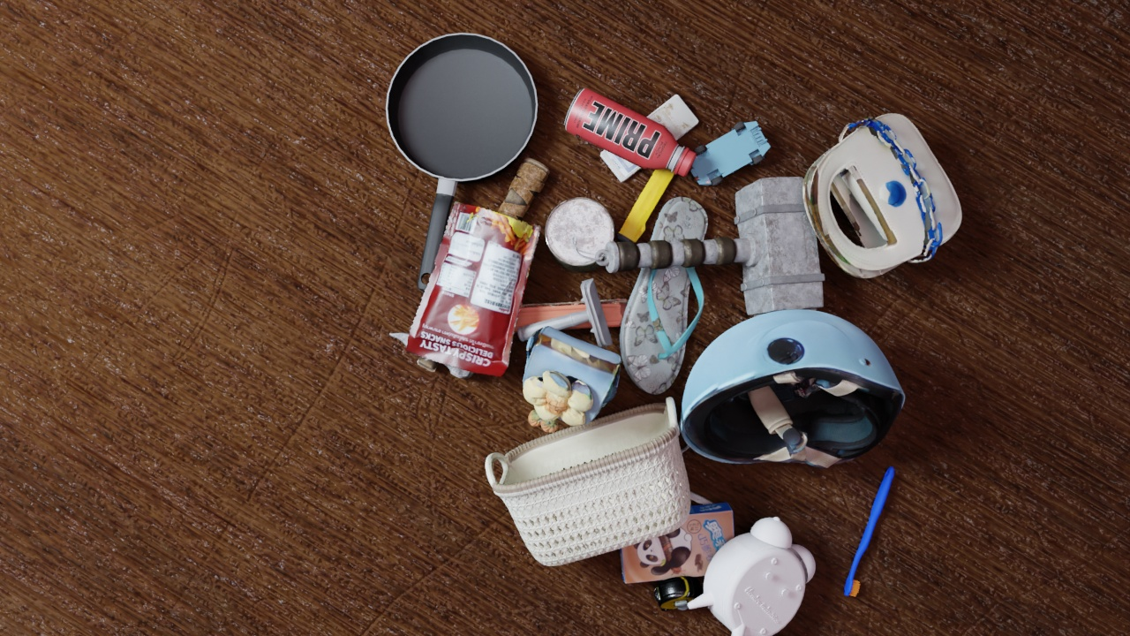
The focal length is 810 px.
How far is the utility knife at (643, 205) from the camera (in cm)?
111.1
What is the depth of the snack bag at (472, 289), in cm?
104.3
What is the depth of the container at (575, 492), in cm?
101.5
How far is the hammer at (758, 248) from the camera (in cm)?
103.6
